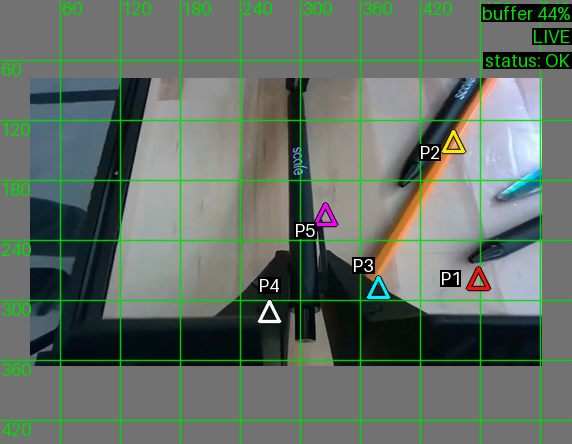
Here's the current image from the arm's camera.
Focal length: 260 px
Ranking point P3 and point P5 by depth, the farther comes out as point P5.
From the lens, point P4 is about sixty millimetres away.
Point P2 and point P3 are one hundred eleven millimetres apart.
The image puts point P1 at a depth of one hundred twenty millimetres.
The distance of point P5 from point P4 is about eighty-two millimetres.
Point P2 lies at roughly one hundred forty millimetres from the camera.
